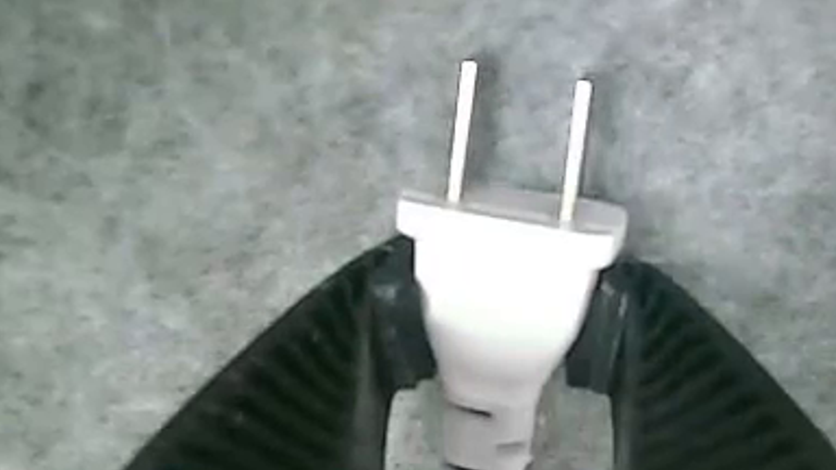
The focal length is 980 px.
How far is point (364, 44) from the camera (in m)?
0.11
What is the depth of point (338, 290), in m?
0.12
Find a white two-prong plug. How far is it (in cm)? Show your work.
Location: (508, 262)
Opposite edges: (414, 262), (578, 327)
Span in the image = sqrt((578 - 414)^2 + (327 - 262)^2) = 176 px
Real span ≈ 2.0 cm
Distance = focal length * real span / span in the image = 980 * 2.0 / 176 = 11.1 cm
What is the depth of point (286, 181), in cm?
11.4
